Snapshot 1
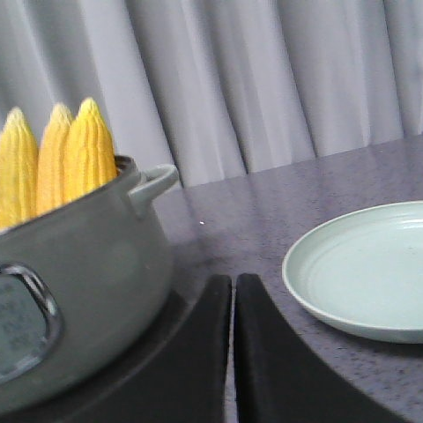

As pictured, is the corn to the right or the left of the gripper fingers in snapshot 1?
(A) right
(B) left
(B)
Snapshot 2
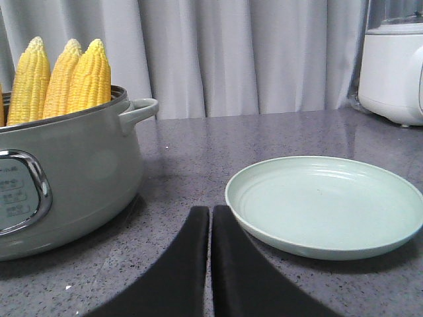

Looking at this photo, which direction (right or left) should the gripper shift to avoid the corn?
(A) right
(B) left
(A)
